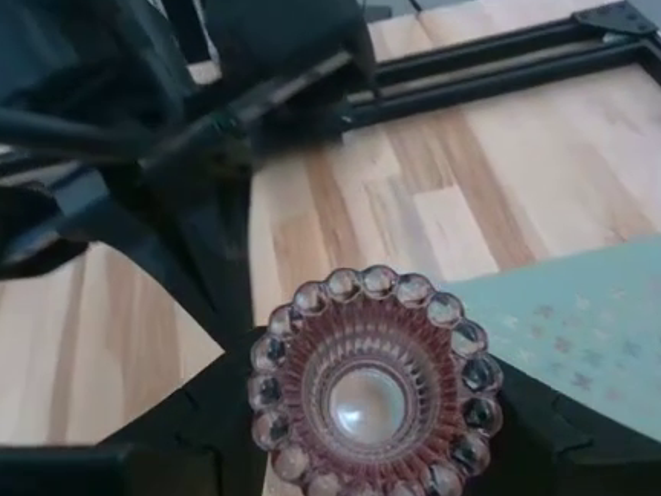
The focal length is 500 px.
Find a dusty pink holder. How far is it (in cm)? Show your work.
Location: (375, 381)
Opposite edges: (250, 393), (494, 393)
Size in the image = 494 − 250 = 244 px
Physical size ≈ 3.7 cm
Depth = focal length × physical size ÷ size in the image = 500 × 3.7 ÷ 244 = 7.6 cm
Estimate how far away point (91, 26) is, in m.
0.129
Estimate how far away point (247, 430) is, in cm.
7.3
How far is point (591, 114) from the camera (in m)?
0.482
